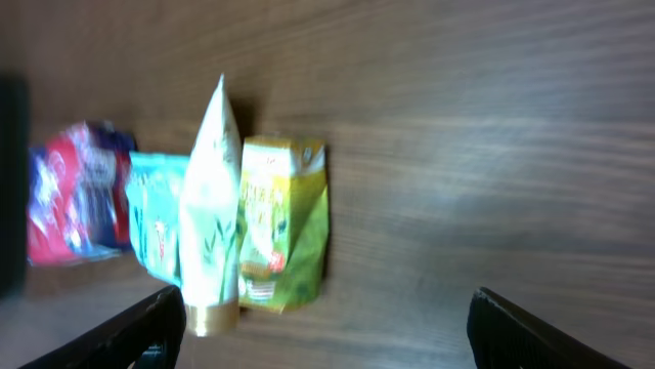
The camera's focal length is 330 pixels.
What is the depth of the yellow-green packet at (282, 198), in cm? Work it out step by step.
Physical size: about 12.3 cm
Opposite edges: (282, 137), (282, 311)
Apparent size = 311 - 137 = 174 px
Depth = focal length * physical size / apparent size = 330 * 12.3 / 174 = 23.3 cm
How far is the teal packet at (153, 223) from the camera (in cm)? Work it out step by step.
Physical size: about 11.9 cm
Opposite edges: (150, 273), (158, 154)
Apparent size = sqrt((158 - 150)^2 + (273 - 154)^2) = 119 px
Depth = focal length * physical size / apparent size = 330 * 11.9 / 119 = 33.0 cm
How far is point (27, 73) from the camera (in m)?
0.477
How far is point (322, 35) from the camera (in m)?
0.280
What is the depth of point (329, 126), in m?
0.276
